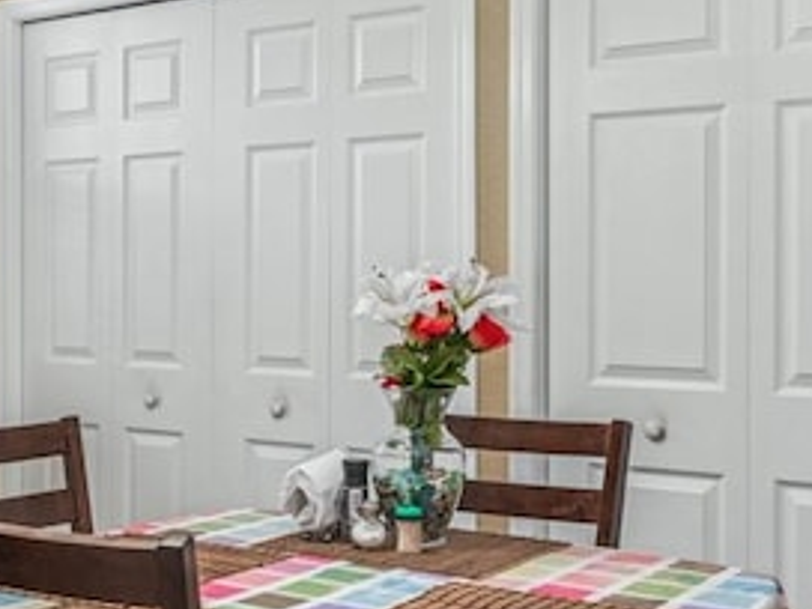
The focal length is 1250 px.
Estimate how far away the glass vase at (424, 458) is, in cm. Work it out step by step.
Endpoints: (434, 388), (421, 546)
True size ≈ 25.9 cm
Size in pixels = √((434 - 421)² + (546 - 388)²) = 159 px
Distance = focal length × true size / size in pixels = 1250 × 25.9 / 159 = 203.6 cm
